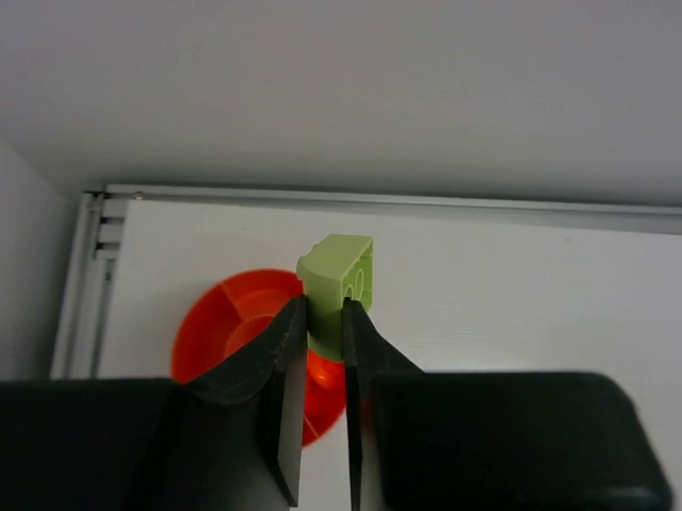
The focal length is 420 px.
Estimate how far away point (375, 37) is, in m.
0.287
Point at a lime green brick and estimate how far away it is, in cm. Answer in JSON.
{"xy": [335, 272], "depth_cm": 13.2}
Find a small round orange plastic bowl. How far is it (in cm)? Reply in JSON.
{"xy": [240, 306], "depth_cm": 40.2}
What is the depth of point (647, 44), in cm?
29.7
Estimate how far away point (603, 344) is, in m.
0.476
